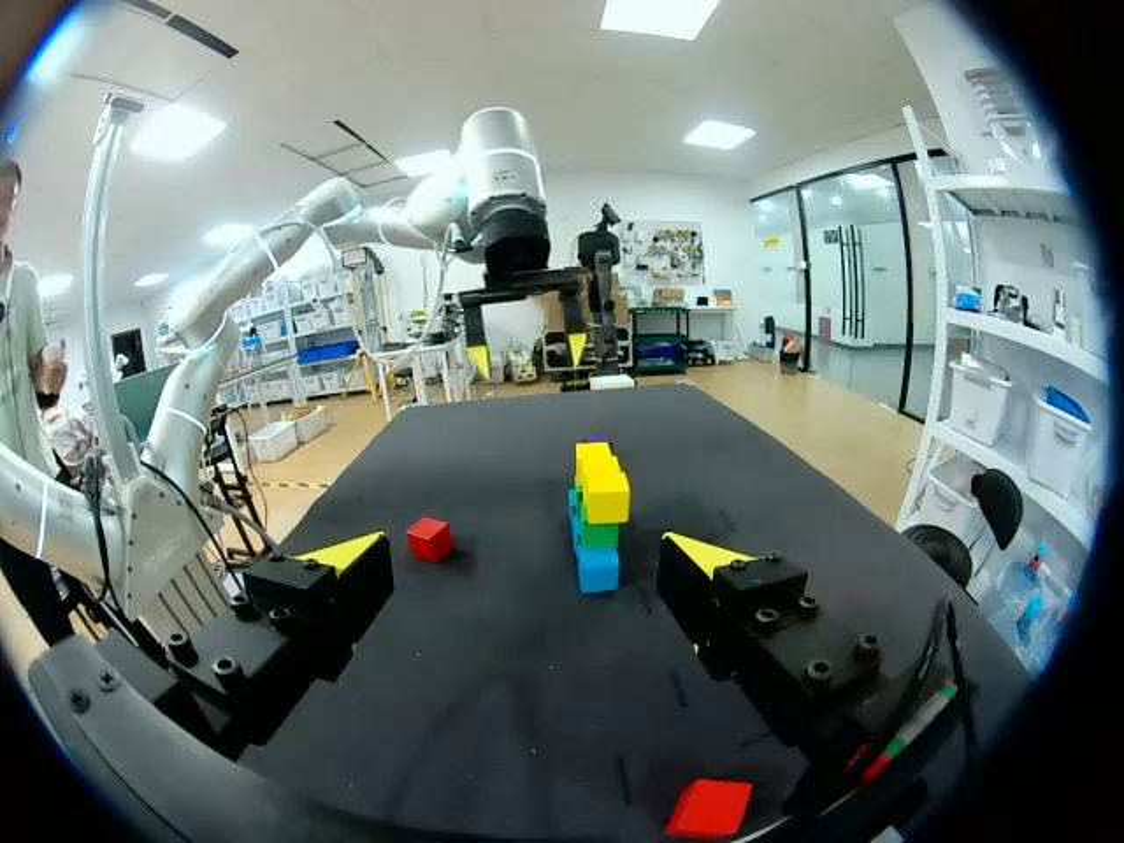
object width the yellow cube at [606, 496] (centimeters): 3.4
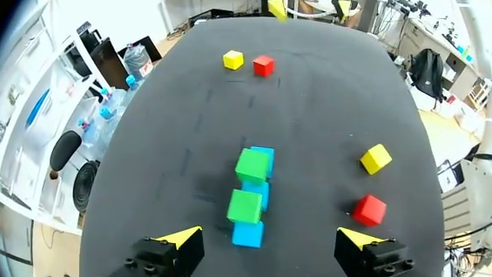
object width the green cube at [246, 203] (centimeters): 3.1
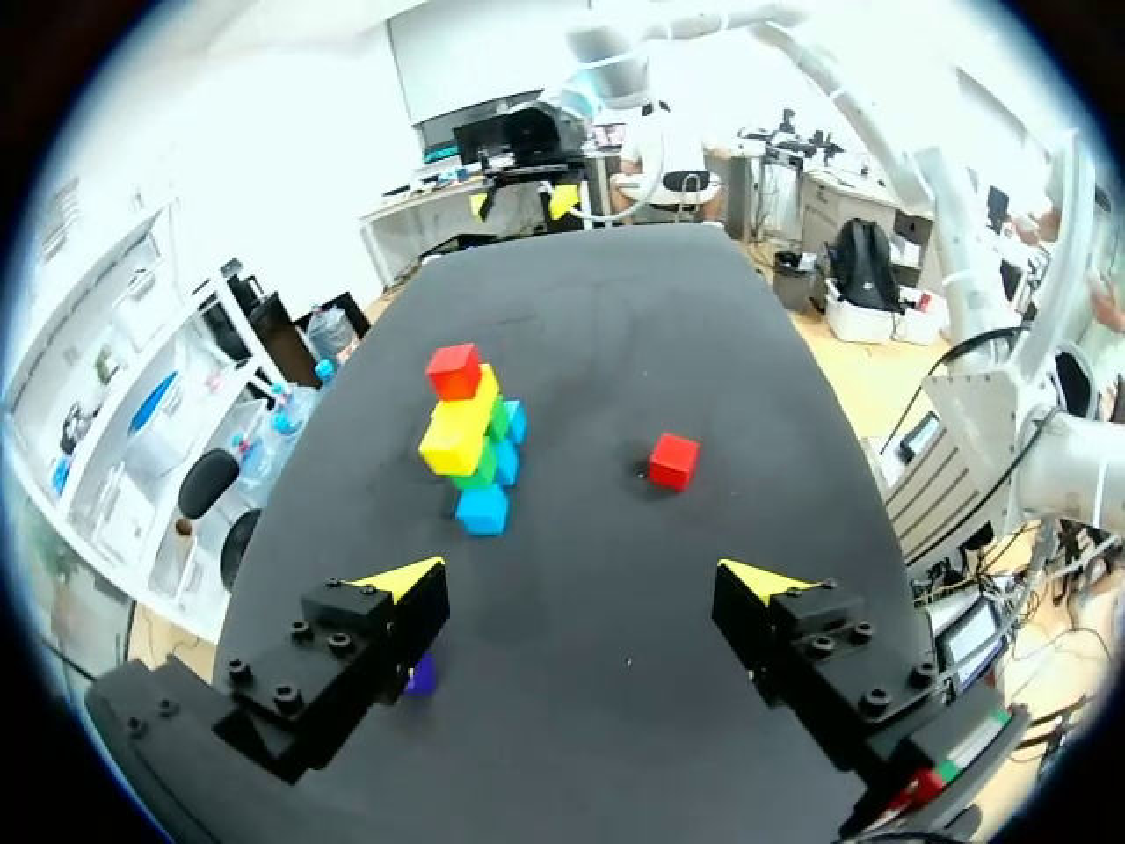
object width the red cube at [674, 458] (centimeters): 3.3
